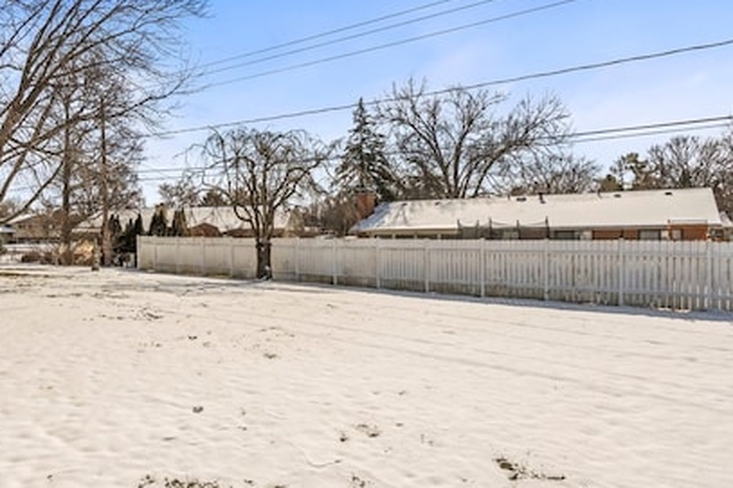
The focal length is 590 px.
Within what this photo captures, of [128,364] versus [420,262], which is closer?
[128,364]

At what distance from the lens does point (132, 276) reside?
2105cm

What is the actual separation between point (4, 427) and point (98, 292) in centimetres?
1071

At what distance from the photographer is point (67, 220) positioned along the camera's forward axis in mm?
30509

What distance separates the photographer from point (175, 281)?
18.9 m

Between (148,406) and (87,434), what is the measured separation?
771 millimetres

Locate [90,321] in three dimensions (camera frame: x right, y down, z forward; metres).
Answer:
(-4.53, 1.28, 9.20)

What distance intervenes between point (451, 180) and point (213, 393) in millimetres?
38895

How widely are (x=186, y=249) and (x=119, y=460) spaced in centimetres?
2044

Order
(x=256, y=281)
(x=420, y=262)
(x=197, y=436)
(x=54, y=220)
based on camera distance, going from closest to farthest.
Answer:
(x=197, y=436)
(x=420, y=262)
(x=256, y=281)
(x=54, y=220)

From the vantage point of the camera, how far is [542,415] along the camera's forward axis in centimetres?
521

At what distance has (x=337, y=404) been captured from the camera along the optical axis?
5.28 metres

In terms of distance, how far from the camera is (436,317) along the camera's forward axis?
11067 mm

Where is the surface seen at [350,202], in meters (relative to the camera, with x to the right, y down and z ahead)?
(-1.05, -2.38, 34.22)

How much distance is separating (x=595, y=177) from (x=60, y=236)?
136ft

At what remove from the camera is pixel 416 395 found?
224 inches

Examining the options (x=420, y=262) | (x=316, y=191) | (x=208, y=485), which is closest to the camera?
(x=208, y=485)

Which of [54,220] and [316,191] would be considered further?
[54,220]

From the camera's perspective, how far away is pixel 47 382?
546 cm

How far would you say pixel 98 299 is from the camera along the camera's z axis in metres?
12.4

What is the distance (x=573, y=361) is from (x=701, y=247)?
6.68 m

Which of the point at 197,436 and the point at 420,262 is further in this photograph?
the point at 420,262

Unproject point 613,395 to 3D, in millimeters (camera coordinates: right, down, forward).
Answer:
(2277, 1422, 5897)
